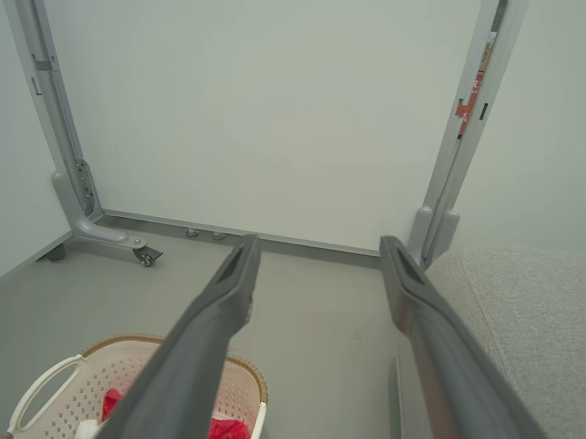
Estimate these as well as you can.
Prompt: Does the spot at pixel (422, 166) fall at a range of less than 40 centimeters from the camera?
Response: no

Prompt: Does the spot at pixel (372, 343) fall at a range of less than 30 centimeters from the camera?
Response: no

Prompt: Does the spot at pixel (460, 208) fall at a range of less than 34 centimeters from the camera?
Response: no

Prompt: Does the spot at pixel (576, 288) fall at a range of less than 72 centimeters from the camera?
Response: yes

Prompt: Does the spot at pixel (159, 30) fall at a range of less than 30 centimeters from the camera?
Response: no

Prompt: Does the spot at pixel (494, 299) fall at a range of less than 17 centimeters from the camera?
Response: no

